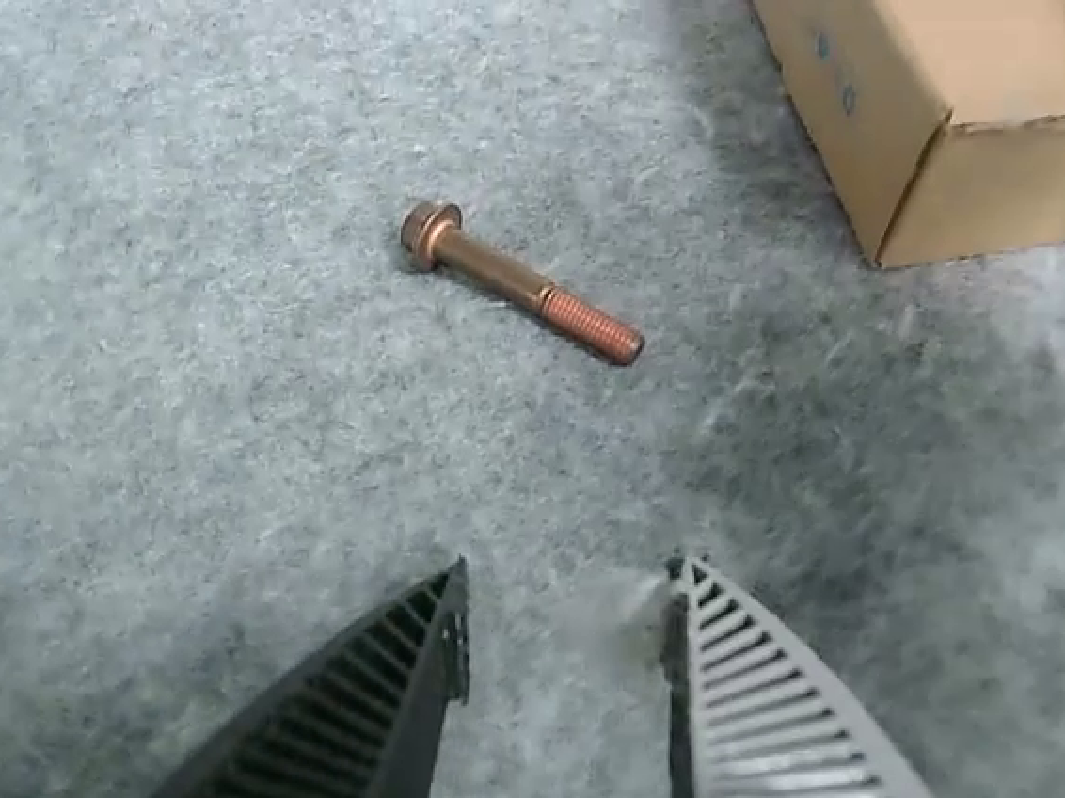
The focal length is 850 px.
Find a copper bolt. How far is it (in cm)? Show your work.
Position in the image: (435, 239)
Endpoints: (409, 216), (623, 364)
Apparent span = sqrt((623 - 409)^2 + (364 - 216)^2) = 260 px
Physical span ≈ 7.4 cm
Depth = focal length * physical span / apparent span = 850 * 7.4 / 260 = 24.2 cm
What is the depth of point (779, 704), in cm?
9.4
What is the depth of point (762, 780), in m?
0.083
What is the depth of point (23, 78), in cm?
31.3
